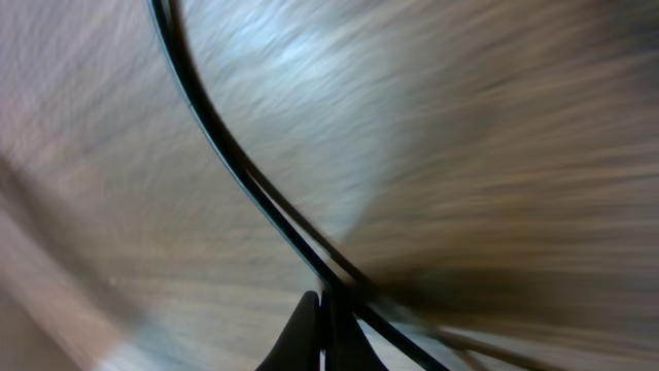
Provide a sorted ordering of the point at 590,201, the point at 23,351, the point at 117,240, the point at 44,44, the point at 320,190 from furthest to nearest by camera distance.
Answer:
the point at 23,351 > the point at 117,240 > the point at 44,44 > the point at 320,190 > the point at 590,201

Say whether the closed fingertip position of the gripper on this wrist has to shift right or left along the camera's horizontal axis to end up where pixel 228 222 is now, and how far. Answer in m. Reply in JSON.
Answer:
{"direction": "left", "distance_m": 0.030}

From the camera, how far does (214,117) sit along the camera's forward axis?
0.263 feet

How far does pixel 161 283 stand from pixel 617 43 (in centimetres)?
18.3

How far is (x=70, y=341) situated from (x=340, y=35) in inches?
28.17

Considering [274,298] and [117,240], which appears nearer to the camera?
[274,298]

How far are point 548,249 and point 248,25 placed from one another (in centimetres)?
6.6

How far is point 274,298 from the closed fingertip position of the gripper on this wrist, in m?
0.025

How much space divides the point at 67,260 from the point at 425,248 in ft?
0.905

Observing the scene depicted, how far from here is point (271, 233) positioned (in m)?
0.093

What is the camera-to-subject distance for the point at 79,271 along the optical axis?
0.241 m

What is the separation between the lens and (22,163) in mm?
176

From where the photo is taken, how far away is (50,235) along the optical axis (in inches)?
8.96

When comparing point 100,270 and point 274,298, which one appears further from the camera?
point 100,270

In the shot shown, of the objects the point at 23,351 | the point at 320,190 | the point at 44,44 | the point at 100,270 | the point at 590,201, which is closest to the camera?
the point at 590,201

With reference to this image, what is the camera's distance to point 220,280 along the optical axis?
12.7 cm

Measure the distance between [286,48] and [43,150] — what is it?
150mm

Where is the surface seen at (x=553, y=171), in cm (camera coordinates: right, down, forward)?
(3.4, -0.2, 4.9)

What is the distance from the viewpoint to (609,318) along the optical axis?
5.7 cm

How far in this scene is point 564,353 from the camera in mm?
65

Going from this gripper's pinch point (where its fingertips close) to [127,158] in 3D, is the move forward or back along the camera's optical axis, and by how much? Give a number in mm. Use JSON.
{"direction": "forward", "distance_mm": 18}

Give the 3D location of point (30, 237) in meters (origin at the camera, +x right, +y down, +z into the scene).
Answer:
(-0.238, 0.043, 0.266)

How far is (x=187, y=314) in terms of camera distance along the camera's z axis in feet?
0.552

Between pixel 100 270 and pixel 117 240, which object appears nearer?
pixel 117 240

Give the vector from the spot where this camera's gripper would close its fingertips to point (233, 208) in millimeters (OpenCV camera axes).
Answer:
(-27, -28, 2)

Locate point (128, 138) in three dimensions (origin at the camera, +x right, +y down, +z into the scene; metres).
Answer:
(-0.063, -0.015, 0.106)
